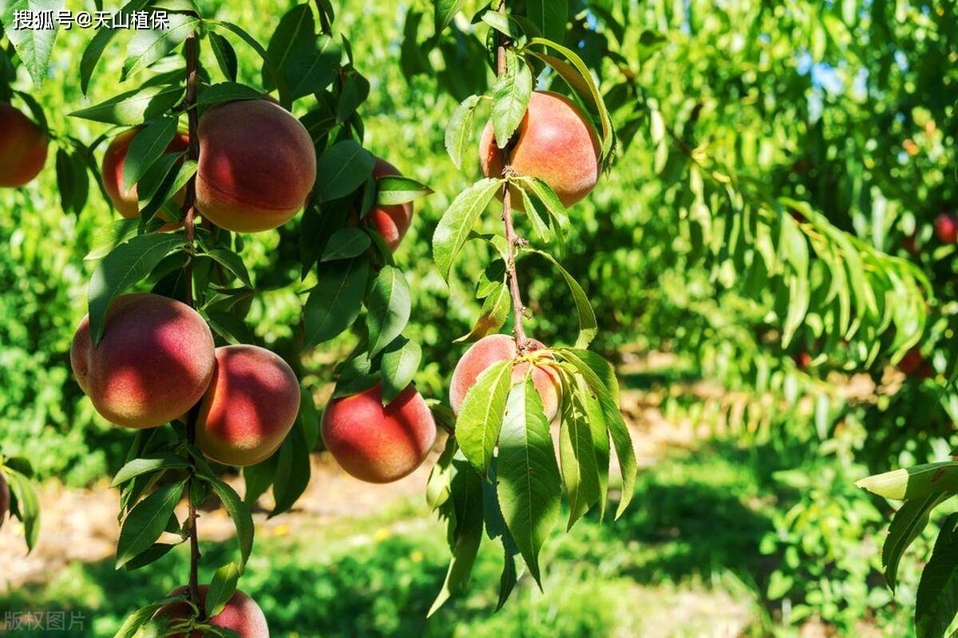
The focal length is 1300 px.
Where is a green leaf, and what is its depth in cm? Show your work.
Pixel: (528, 474)
Endpoints: (526, 375), (540, 588)
Apparent size = sqrt((540 - 526)^2 + (588 - 375)^2) = 213 px
Physical size: about 11.2 cm
Depth = focal length * physical size / apparent size = 1300 * 11.2 / 213 = 68.4 cm
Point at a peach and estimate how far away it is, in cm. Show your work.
Pixel: (144, 360)
Endpoints: (83, 388), (211, 332)
Apparent size = sqrt((211 - 83)^2 + (388 - 332)^2) = 140 px
Physical size: about 7.9 cm
Depth = focal length * physical size / apparent size = 1300 * 7.9 / 140 = 73.4 cm
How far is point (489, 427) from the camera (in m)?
0.683
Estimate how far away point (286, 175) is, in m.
0.798
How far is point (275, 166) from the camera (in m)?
0.789
